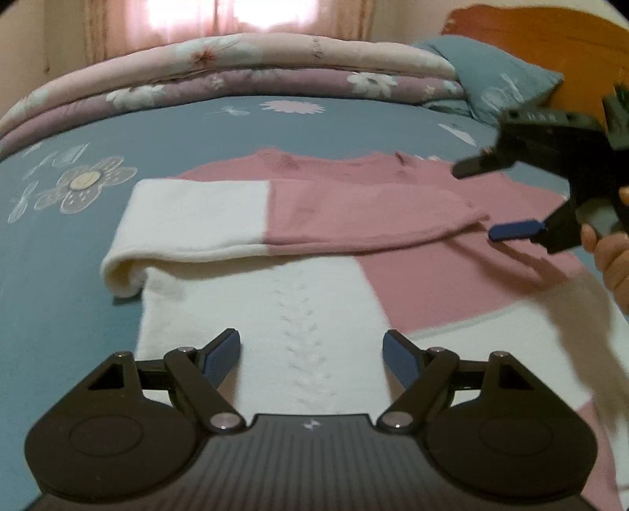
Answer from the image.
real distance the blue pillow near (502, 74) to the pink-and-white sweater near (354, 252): 1009 millimetres
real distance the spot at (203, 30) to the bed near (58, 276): 2201 millimetres
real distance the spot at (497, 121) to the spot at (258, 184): 893 millimetres
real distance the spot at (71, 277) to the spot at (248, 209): 172 millimetres
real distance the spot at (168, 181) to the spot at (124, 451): 272 millimetres
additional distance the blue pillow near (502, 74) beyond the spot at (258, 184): 399 millimetres
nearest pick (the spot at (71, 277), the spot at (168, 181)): the spot at (71, 277)
